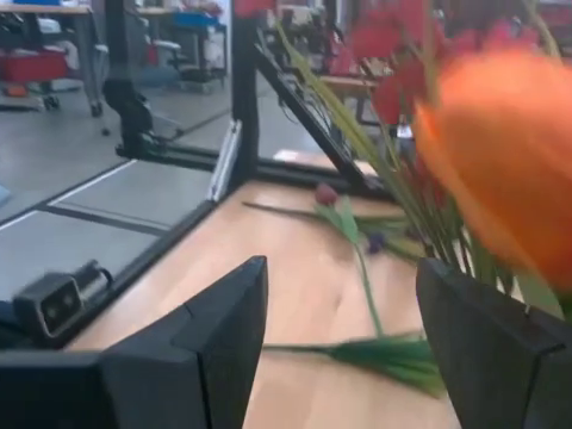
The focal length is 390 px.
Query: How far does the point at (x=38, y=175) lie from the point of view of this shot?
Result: Approx. 2.6 m.
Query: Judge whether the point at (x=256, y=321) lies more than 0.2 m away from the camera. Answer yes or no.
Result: No.
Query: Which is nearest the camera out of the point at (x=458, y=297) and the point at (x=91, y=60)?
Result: The point at (x=458, y=297).
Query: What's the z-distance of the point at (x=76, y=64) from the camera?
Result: Approx. 3.7 m.
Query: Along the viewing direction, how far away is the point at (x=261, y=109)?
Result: Approx. 0.7 m.
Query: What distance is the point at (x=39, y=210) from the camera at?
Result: Approx. 2.3 m.
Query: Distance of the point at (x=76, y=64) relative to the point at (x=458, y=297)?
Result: Approx. 4.3 m.
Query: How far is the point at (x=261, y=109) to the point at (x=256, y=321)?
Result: Approx. 0.7 m.
